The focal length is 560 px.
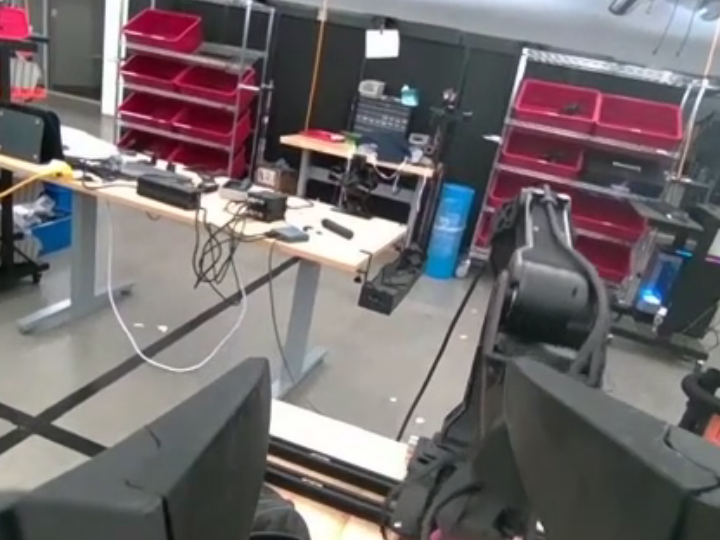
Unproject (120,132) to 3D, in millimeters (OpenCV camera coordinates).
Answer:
(-2301, -1315, 5308)

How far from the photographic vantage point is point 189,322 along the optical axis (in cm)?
306.3

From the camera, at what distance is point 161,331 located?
2.894 m

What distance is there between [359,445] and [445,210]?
389.0cm

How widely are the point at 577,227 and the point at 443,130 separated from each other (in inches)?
52.60

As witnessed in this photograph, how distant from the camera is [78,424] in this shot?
207.5cm

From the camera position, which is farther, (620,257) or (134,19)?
(134,19)

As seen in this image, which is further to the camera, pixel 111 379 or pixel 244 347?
pixel 244 347

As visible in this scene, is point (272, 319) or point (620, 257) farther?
point (620, 257)

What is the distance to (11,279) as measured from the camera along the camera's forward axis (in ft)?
9.751

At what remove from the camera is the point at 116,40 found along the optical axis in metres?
5.232

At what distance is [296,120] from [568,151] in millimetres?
2397

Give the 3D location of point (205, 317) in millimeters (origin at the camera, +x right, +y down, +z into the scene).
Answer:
(-881, 271, 3139)

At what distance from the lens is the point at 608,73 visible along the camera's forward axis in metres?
4.514

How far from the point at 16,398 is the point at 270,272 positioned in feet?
6.199

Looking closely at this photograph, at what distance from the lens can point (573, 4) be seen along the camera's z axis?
4.671 metres

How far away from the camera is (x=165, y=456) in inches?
2.58

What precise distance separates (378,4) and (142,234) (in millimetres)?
2866

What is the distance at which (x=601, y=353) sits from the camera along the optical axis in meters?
0.399

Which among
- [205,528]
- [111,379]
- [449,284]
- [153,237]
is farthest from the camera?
[449,284]

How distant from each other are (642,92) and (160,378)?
13.617 feet

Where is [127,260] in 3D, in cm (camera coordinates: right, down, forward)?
(-155.5, -6.2, 367.5)

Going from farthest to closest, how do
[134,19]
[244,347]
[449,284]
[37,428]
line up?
[134,19]
[449,284]
[244,347]
[37,428]
